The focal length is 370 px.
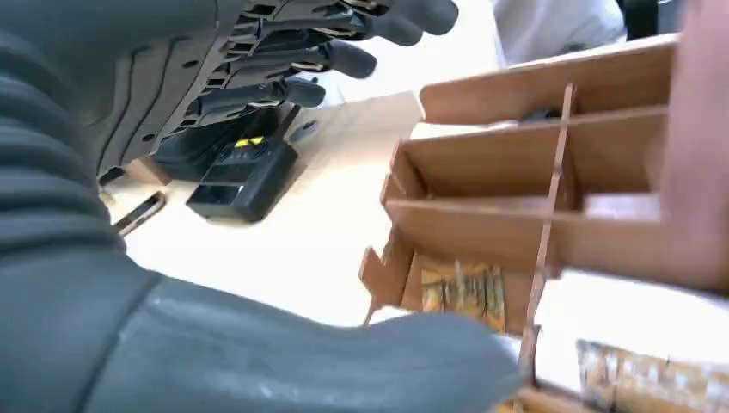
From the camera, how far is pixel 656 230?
0.513ft

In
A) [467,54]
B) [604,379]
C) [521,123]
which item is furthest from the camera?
[467,54]

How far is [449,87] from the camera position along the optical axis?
0.242 meters

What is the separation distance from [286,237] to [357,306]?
0.172 meters

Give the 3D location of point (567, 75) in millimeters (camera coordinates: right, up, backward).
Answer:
(111, 73, -202)

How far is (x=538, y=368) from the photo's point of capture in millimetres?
169

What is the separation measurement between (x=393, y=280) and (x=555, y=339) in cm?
11.2

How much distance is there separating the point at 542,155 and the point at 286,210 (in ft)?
1.223

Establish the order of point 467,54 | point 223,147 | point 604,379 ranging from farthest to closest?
point 223,147, point 467,54, point 604,379

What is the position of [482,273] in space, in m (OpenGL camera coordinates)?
(0.076, -0.041, -0.238)

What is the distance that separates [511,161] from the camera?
224 millimetres

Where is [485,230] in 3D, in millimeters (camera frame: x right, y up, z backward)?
(69, -12, -212)

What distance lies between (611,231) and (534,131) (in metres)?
0.065

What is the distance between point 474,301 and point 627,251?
0.089 m

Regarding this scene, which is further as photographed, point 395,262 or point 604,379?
point 395,262

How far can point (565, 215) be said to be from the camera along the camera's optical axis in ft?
0.578

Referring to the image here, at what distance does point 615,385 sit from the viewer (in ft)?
0.488

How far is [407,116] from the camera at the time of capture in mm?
560

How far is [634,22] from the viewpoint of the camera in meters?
0.733

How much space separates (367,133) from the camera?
1.897 ft

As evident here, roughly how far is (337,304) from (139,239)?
1.740 ft

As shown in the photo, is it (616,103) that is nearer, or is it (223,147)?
(616,103)
